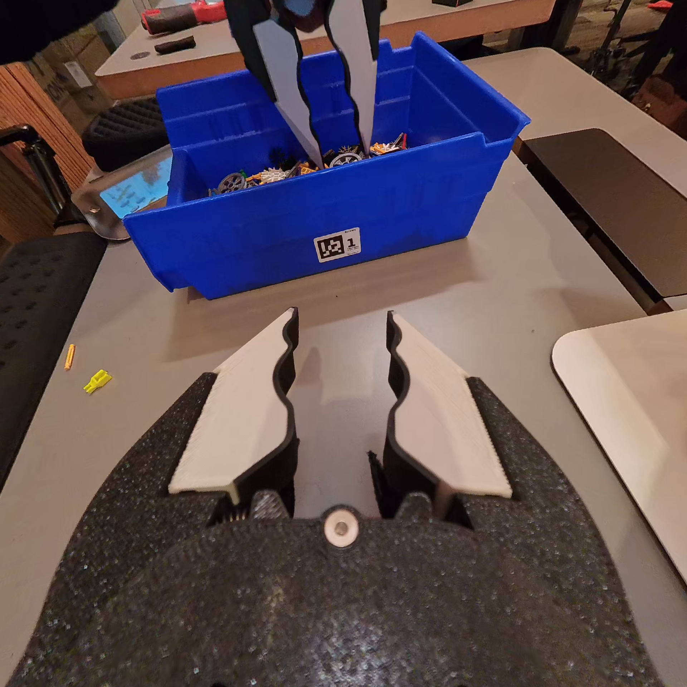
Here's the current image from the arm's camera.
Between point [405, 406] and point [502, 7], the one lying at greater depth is point [502, 7].
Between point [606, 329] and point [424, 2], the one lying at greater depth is point [424, 2].
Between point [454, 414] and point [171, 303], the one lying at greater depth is point [171, 303].
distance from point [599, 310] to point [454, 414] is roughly 9.3 inches
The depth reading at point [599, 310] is 9.1 inches.
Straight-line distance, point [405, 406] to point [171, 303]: 11.1 inches.
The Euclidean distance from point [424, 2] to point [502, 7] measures 5.1 inches.
